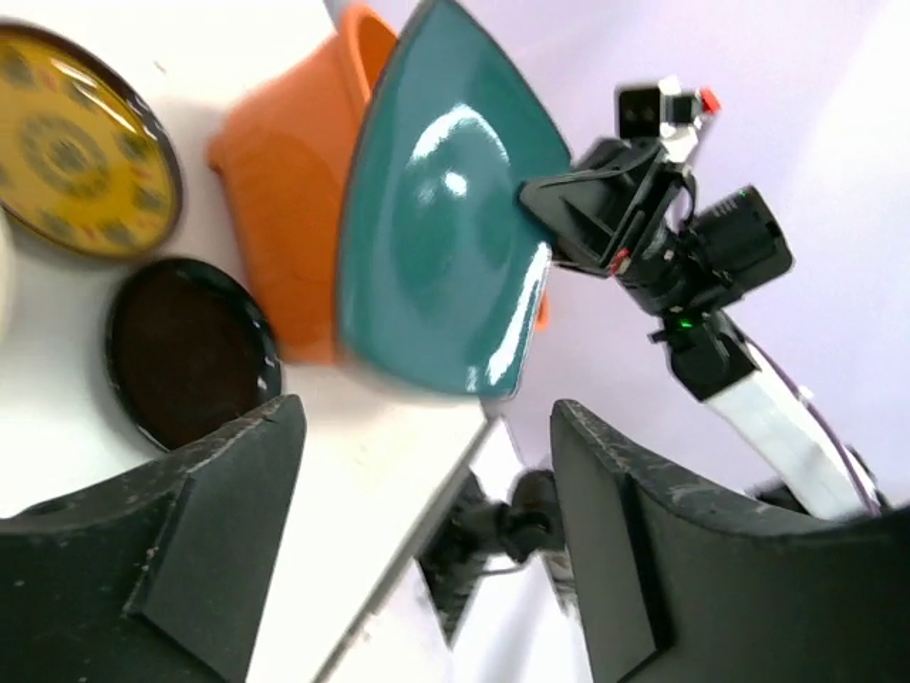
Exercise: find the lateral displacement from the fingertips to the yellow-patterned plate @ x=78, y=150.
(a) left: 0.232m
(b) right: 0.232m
(a) left: 0.232m
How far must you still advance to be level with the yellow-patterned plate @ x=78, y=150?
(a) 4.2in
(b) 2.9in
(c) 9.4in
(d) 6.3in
(c) 9.4in
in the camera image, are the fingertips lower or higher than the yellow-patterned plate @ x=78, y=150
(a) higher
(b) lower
(b) lower
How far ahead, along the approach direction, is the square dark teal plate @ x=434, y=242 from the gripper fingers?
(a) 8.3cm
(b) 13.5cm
(b) 13.5cm
